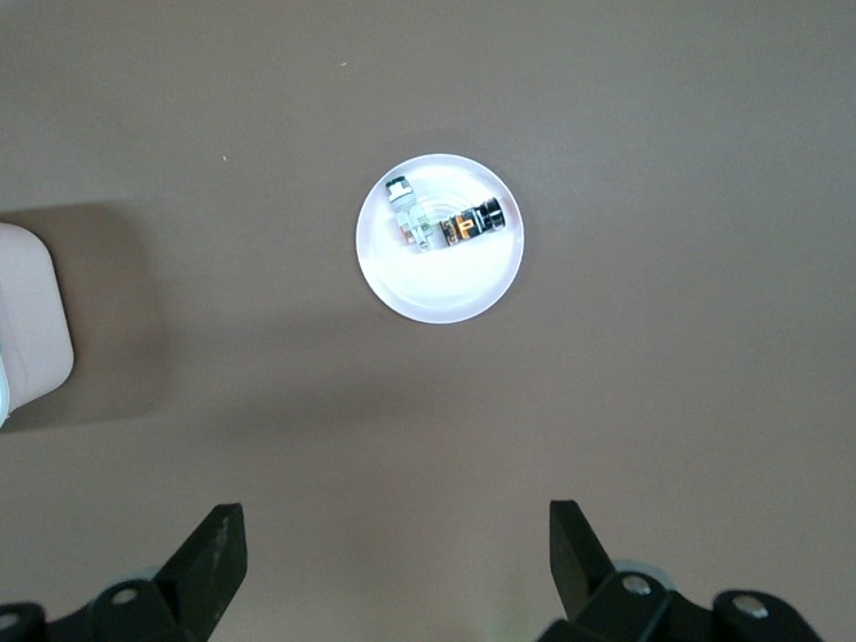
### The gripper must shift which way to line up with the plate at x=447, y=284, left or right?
From what I can see, right.

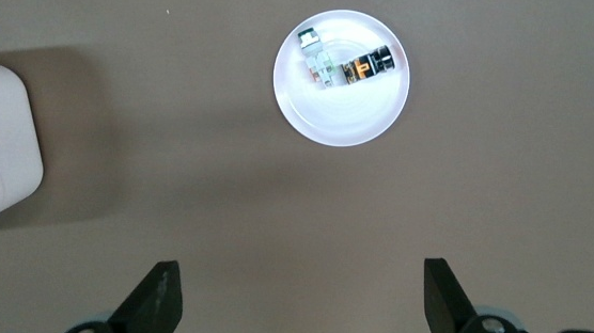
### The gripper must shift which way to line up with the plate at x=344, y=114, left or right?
From what I can see, right.

